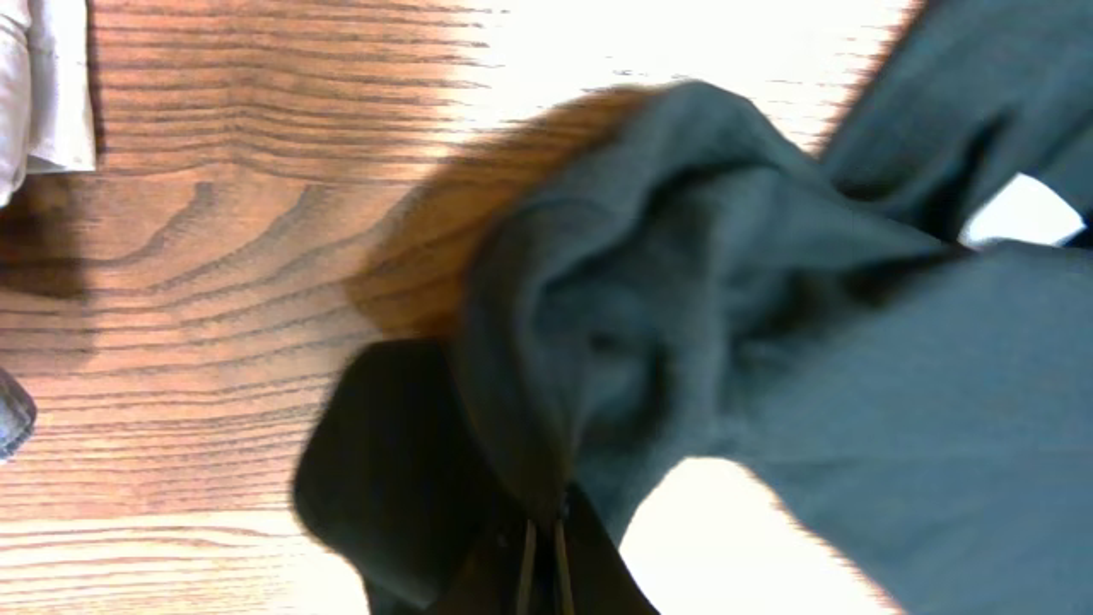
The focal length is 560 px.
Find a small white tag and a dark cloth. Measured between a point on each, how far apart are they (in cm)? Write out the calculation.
Small white tag: at (1027, 214), depth ≈ 18.4 cm
Dark cloth: at (735, 306), depth ≈ 18.6 cm
Difference in the image plane ≈ 10.3 cm
Depth difference = 18.6 − 18.4 = 0.2 cm
Distance = √(difference in the image plane² + depth difference²) = √(10.3² + 0.2²) = 10.3 cm
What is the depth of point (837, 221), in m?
0.177
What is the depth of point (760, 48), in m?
0.163
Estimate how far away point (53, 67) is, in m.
0.132
